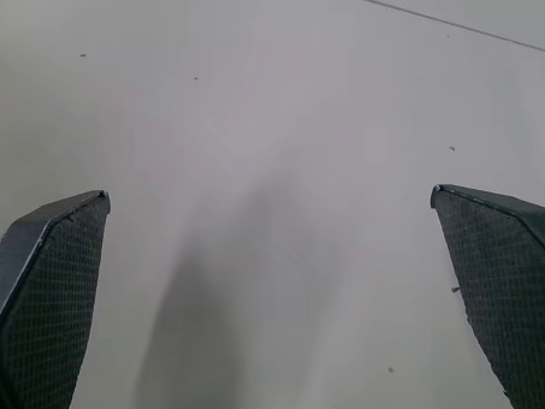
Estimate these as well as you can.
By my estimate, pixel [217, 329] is 11.8cm from the camera.
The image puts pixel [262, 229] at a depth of 13.7cm.
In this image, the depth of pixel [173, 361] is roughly 11.1cm.
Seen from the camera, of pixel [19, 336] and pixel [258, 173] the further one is pixel [258, 173].
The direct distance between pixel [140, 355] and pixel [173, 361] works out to 0.8cm.
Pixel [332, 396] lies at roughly 11.4cm from the camera.
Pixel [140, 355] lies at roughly 11.0cm from the camera.
